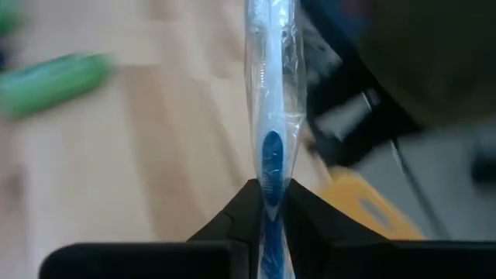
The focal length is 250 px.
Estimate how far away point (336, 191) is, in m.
0.259
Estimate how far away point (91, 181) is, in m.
0.234
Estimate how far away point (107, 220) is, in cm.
22.6
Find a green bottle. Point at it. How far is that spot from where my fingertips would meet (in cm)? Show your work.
Where the fingertips would meet: pixel (273, 185), depth ≈ 11.0 cm
Green bottle: pixel (42, 85), depth ≈ 22.8 cm
Ahead = object depth − fingertip depth = 22.8 − 11.0 = 11.8 cm
Right of the fingertips ≈ -20.1 cm
Down from the fingertips ≈ -7.0 cm
Straight-line distance = √(ahead² + right² + down²) = √(11.8² + (-20.1)² + (-7.0)²) = 24.3 cm
